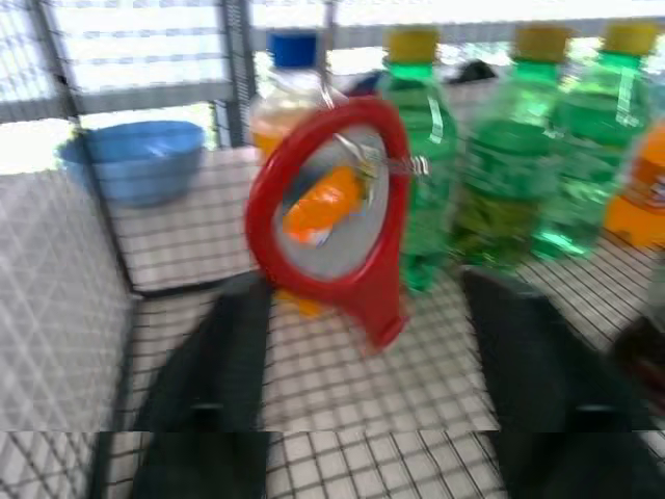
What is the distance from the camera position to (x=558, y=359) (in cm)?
7.3

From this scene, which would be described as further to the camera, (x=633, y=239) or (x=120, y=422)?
(x=633, y=239)

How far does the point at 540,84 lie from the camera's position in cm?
23.7

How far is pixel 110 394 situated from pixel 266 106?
17.3cm

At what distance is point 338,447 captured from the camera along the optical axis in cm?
19.3

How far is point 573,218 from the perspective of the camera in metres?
0.286

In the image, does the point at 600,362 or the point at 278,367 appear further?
the point at 278,367

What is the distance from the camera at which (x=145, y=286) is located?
284mm

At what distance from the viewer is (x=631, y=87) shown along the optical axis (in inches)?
9.76

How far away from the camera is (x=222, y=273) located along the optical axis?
304 mm

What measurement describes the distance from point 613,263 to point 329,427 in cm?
26.0

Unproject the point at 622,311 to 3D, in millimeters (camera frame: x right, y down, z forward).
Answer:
(193, 40, 270)

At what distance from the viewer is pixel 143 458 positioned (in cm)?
6.1

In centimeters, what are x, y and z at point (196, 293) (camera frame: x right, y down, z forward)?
(-9.5, 3.0, 28.6)

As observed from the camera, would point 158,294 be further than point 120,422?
Yes

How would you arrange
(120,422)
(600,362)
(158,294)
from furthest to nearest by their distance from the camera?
(158,294) > (120,422) > (600,362)

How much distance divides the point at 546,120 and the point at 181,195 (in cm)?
31.7

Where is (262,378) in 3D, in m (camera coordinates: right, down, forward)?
(-0.013, 0.024, 0.077)

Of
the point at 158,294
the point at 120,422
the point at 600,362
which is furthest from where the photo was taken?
the point at 158,294

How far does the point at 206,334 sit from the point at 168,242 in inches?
11.35

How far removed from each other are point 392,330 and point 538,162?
6.11 inches

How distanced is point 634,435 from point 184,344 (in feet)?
0.257

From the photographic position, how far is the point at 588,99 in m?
0.256
